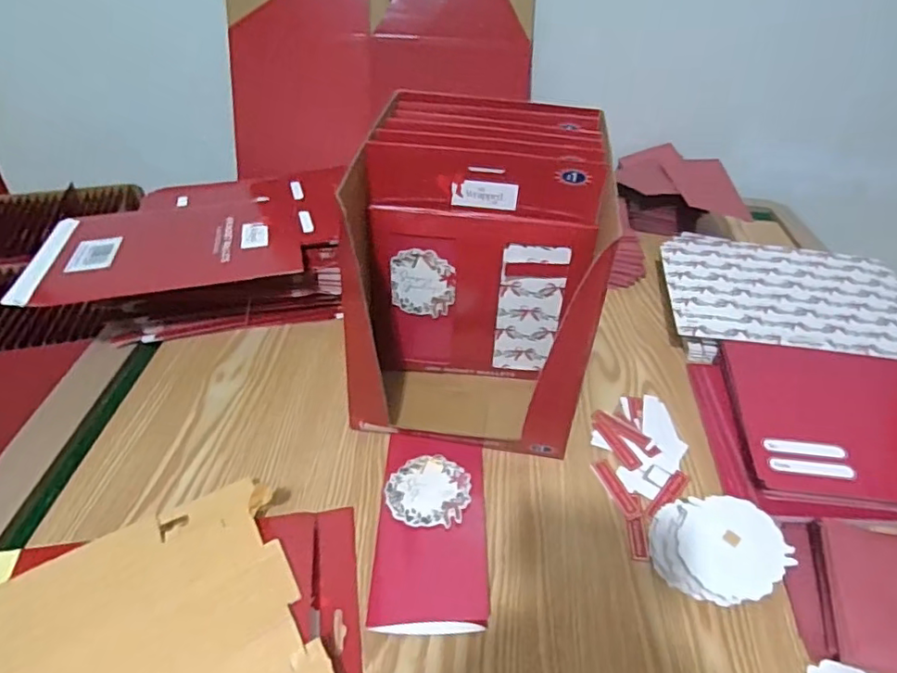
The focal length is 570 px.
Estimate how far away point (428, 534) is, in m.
0.45
